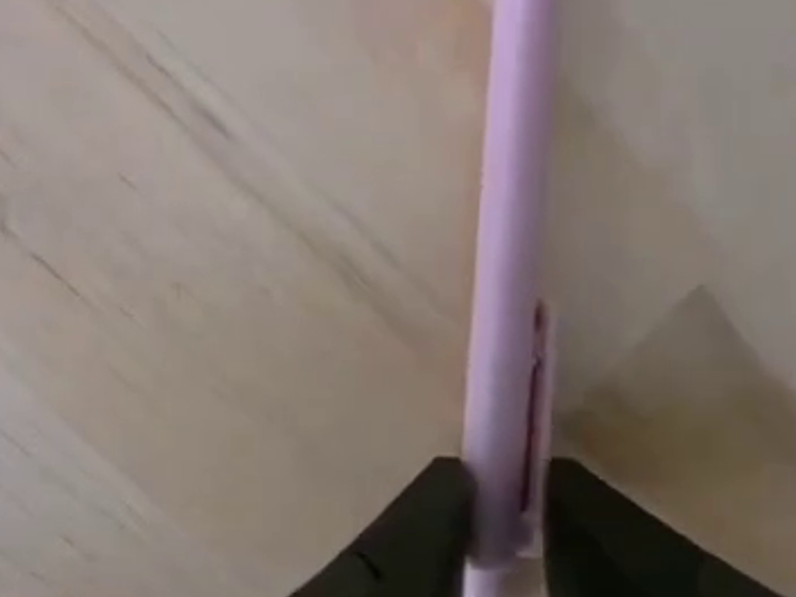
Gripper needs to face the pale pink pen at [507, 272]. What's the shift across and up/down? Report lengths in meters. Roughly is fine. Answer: Left: 0.00 metres, up: 0.03 metres.
